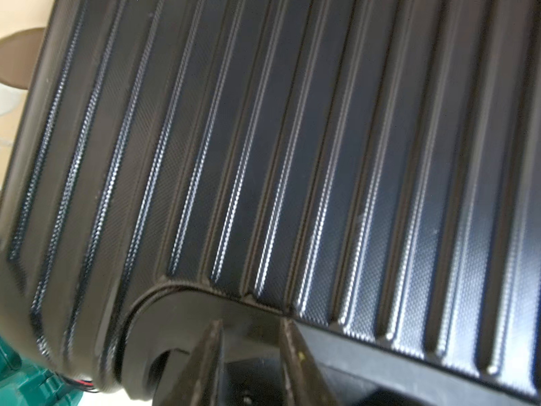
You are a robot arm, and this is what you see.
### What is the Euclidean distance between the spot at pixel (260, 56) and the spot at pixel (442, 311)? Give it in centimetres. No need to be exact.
They're about 13 centimetres apart.

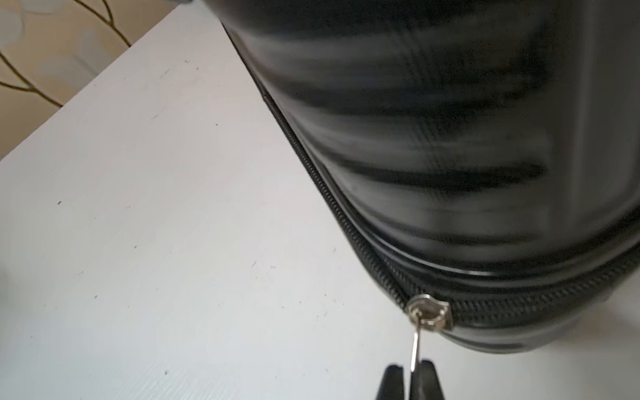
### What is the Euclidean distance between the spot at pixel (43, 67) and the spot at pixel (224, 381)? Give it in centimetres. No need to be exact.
They're about 63 centimetres apart.

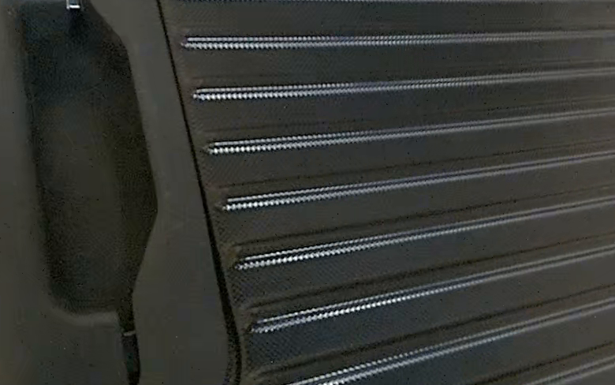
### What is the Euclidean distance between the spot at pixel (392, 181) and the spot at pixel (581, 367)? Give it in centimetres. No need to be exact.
They're about 9 centimetres apart.

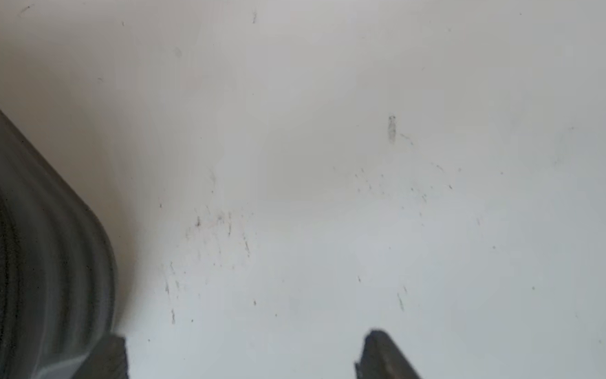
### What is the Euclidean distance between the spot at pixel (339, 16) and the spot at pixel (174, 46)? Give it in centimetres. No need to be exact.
They're about 10 centimetres apart.

